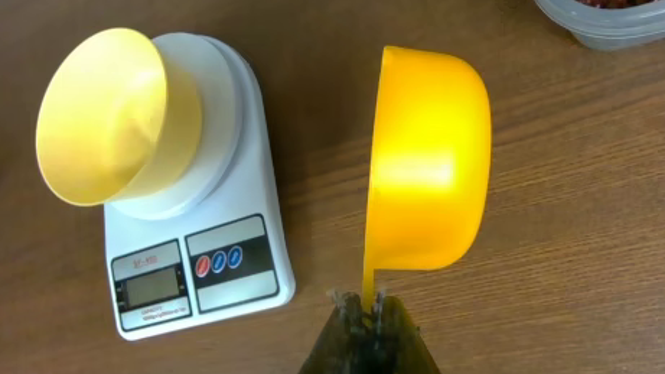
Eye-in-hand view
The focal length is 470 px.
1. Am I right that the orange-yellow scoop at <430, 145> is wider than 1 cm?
yes
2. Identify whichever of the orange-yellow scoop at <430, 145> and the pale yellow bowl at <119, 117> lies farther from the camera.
pale yellow bowl
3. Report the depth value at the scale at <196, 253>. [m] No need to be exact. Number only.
0.33
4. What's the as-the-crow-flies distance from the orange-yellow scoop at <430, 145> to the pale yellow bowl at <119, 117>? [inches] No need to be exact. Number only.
13
